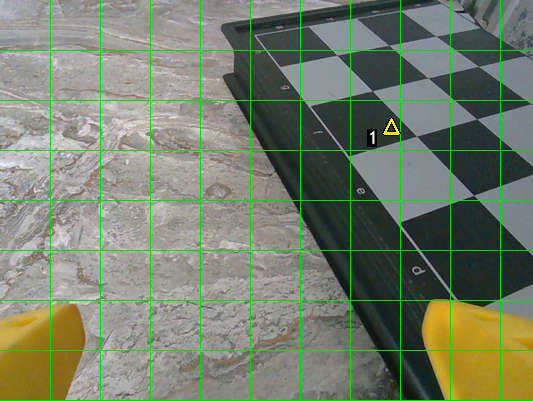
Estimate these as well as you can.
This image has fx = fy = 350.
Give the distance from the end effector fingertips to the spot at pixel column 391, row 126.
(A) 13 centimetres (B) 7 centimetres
(A) 13 centimetres
